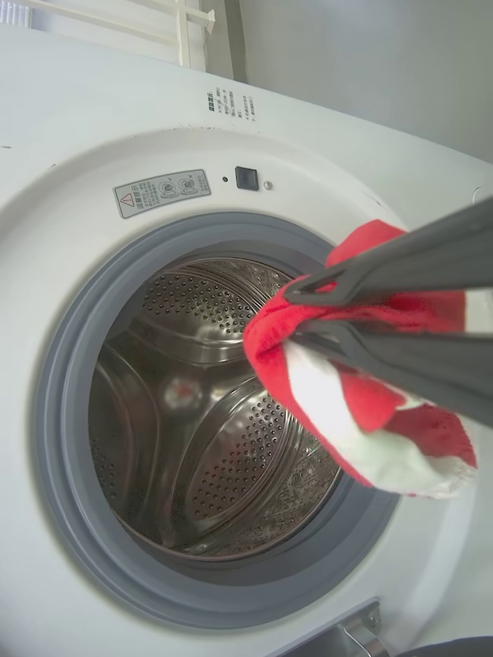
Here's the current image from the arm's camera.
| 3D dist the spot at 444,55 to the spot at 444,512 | 722mm |
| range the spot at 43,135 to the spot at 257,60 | 1249mm |
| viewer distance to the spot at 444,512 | 329mm |
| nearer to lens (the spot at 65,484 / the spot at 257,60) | the spot at 65,484 |
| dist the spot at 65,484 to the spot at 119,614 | 86mm |
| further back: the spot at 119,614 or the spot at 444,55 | the spot at 444,55 |
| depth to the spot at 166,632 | 210mm |
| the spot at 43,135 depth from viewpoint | 212mm |
